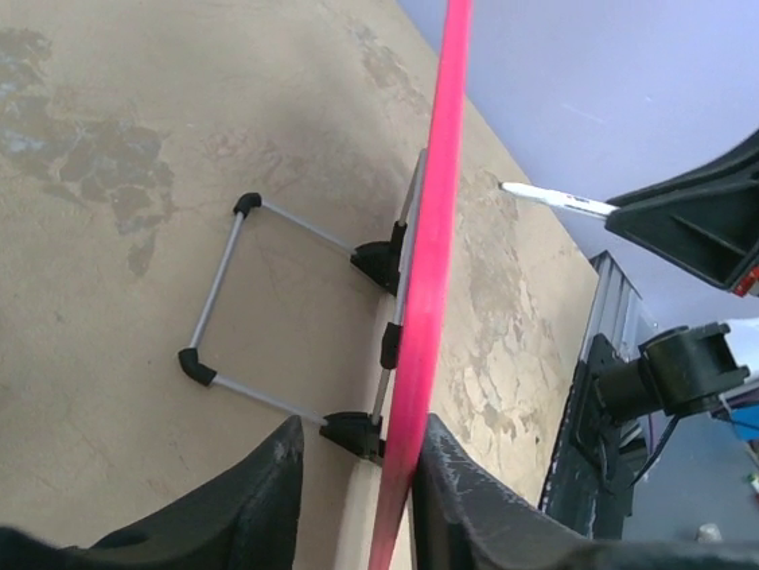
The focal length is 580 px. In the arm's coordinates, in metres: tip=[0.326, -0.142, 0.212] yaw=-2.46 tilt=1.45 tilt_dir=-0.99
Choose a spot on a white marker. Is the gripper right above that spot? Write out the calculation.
White marker: pixel (595, 209)
Where the gripper would land: (113, 556)
Gap right in the picture ≈ 0.167 m
Gap up in the picture ≈ 0.187 m
Picture right, in the arm's axes = (cos(yaw), sin(yaw)) = (cos(-2.46), sin(-2.46)) = (-0.777, -0.630)
Picture up, in the arm's axes = (-sin(yaw), cos(yaw)) = (0.630, -0.777)
Move = gap right × picture right + gap up × picture up = 0.167 × (-0.777, -0.630) + 0.187 × (0.630, -0.777) = (-0.012, -0.251) m
Goal = tip + move = (0.326, -0.142) + (-0.012, -0.251) = (0.314, -0.393) m
Length of the move = √((-0.012)² + (-0.251)²) = 0.251 m
Lined up (within 0.02 m)? 0.251 ≥ 0.02, so no
